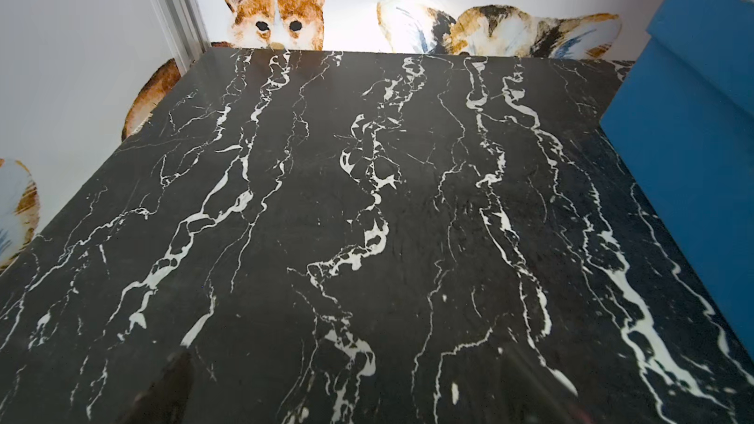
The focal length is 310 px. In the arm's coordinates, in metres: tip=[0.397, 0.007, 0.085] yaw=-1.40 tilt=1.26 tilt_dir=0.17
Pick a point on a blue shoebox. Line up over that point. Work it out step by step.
Blue shoebox: pixel (706, 115)
Spot straight below the gripper: (353, 421)
Error right in the image ≈ 0.216 m
Error up in the image ≈ 0.128 m
Image right, in the arm's axes = (cos(yaw), sin(yaw)) = (cos(-1.40), sin(-1.40)) = (0.170, -0.985)
Image up, in the arm's axes = (-sin(yaw), cos(yaw)) = (0.985, 0.170)
Move = error right · image right + error up · image up = 0.216 · (0.170, -0.985) + 0.128 · (0.985, 0.170) = (0.163, -0.191) m
New position = tip + move = (0.397, 0.007) + (0.163, -0.191) = (0.560, -0.184) m
Length of the move = √(0.163² + (-0.191)²) = 0.251 m
Already lined up (within 0.02 m)? 0.251 ≥ 0.02, so no
